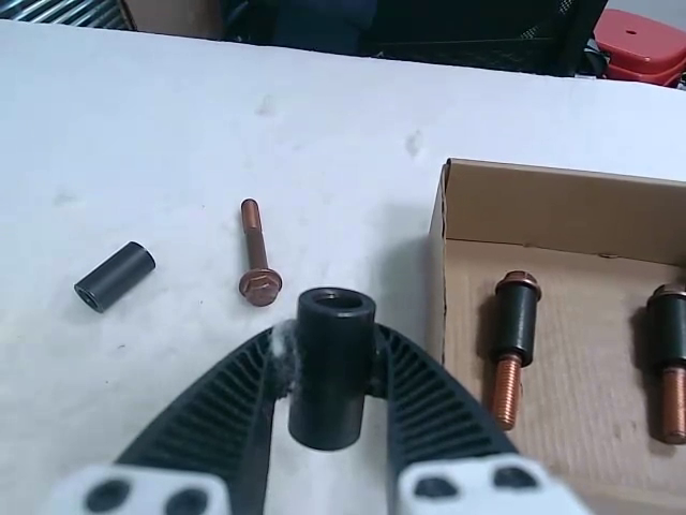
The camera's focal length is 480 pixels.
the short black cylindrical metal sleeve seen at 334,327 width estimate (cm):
1.8
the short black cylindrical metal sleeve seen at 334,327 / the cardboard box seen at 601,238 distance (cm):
19.2
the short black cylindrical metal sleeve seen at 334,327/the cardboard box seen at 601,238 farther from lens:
cardboard box
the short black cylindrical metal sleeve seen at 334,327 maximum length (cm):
4.1
